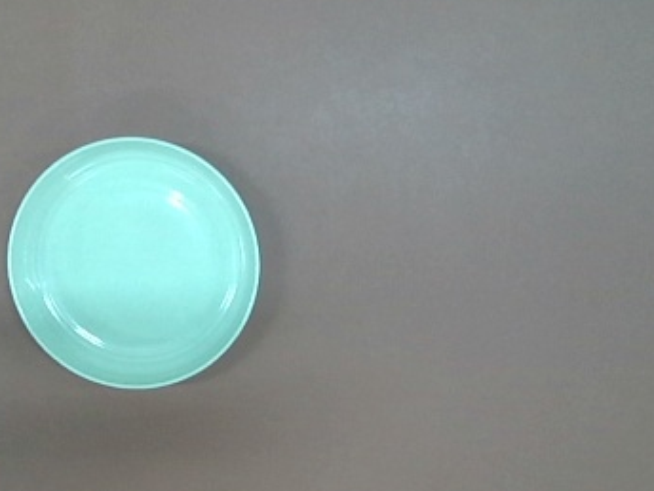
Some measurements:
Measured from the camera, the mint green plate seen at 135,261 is 58.9 centimeters away.
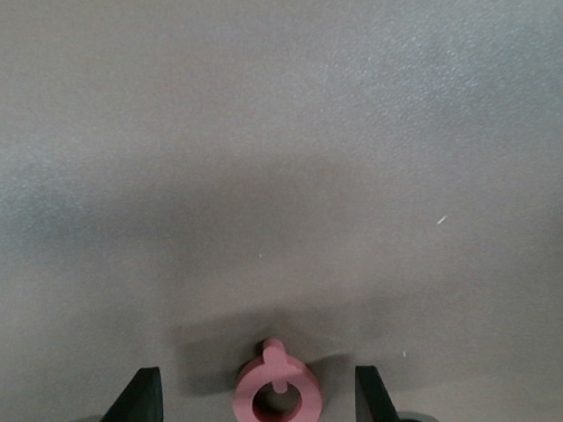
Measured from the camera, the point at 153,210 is 15.4 centimeters away.
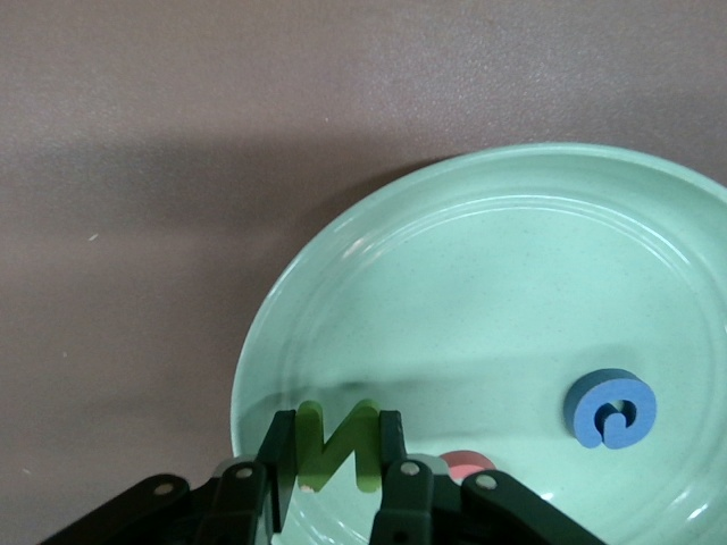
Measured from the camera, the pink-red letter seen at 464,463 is 17.3 centimeters away.
